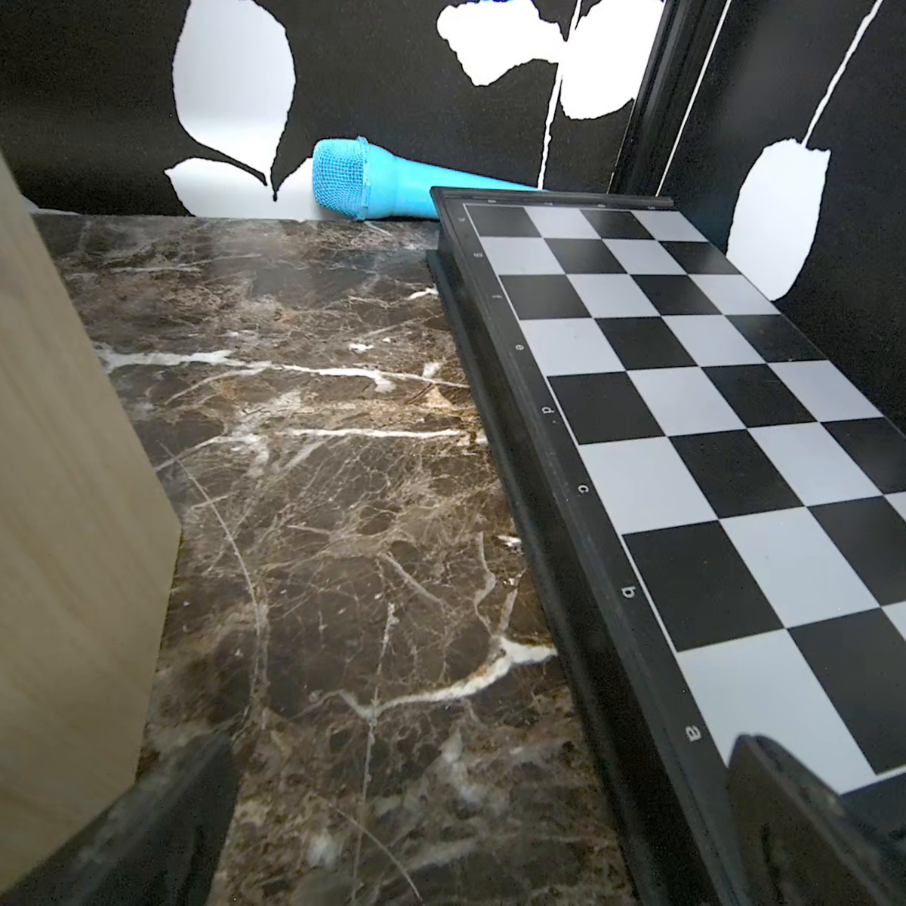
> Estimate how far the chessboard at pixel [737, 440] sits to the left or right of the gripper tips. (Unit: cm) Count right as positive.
+10.9
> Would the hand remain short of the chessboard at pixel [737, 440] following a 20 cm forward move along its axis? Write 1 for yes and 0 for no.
0
